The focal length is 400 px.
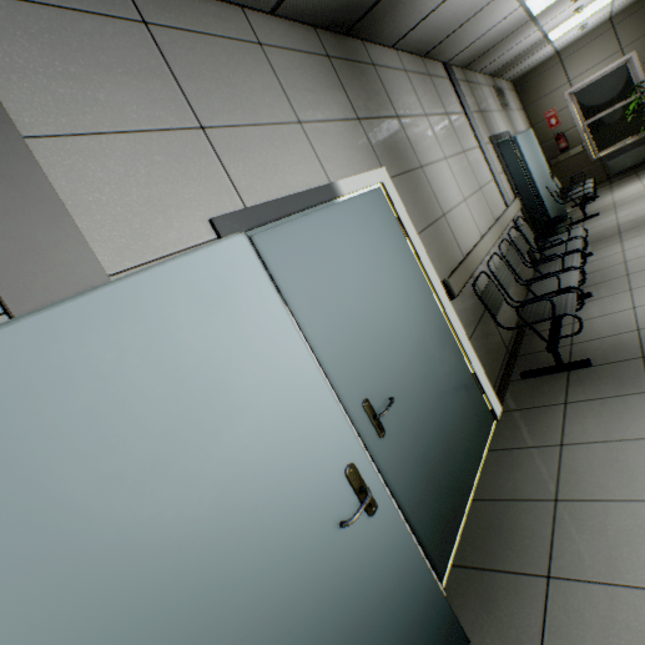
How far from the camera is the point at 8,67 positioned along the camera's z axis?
1.24m

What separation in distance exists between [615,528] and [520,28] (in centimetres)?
665

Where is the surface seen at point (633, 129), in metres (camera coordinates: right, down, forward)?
(7.08, -4.42, 9.59)

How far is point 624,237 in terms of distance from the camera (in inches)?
233

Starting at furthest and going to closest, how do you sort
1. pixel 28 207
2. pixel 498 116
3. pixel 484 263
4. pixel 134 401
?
pixel 498 116 → pixel 484 263 → pixel 28 207 → pixel 134 401

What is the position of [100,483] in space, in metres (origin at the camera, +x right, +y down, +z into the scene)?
(-0.55, 0.40, 0.96)

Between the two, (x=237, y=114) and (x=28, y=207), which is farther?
(x=237, y=114)

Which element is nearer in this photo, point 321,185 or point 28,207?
point 28,207

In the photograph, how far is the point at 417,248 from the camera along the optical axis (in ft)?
10.2

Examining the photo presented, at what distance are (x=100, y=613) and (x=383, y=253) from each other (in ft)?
7.61

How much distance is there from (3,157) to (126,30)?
910 millimetres

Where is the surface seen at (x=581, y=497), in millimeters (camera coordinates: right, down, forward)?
(1421, 964, 2248)

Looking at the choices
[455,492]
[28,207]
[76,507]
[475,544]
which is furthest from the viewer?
[455,492]

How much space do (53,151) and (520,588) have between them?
267 cm

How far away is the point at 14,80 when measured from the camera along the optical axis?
1.25 metres

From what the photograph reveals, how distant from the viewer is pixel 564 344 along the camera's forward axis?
390 cm

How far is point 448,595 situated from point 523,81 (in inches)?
458

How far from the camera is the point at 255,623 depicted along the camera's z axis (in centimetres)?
114

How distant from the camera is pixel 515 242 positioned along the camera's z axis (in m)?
5.26

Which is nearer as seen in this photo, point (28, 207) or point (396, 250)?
point (28, 207)

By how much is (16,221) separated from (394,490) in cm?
193

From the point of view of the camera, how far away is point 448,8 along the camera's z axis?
3.89 metres

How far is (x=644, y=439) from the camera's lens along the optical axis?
7.93 feet
